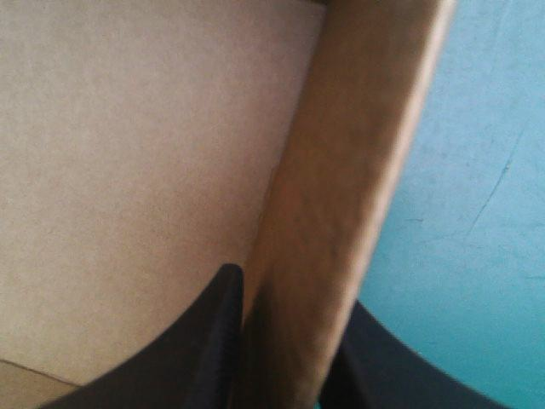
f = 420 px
How far into the scene is the spot at (232, 311), counting from the camera?
=> 3.8 inches
From this vantage point, how far off is the spot at (45, 345)?
=> 6.8 inches
What's the camera's distance to the spot at (100, 36)?
=> 6.0 inches
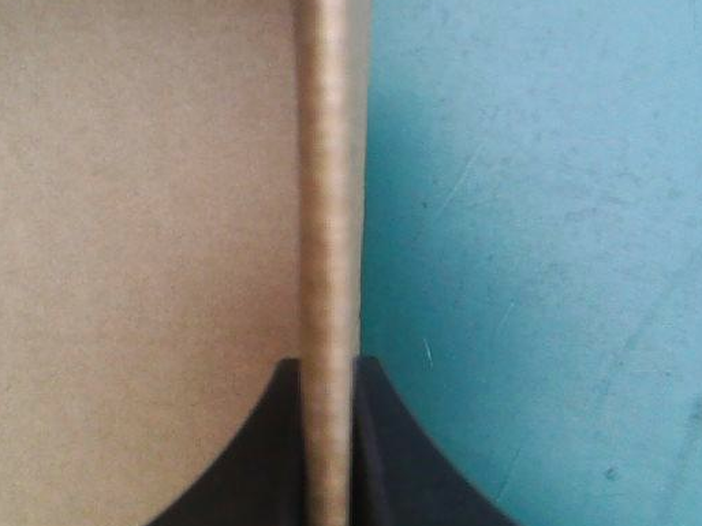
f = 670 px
How far into the scene is the spot at (40, 267), counting from the camera?
=> 6.7 inches
From this vantage point, how far off is the spot at (112, 85)?
=> 6.3 inches
What's the camera's distance to the spot at (531, 107)?
=> 9.8 inches
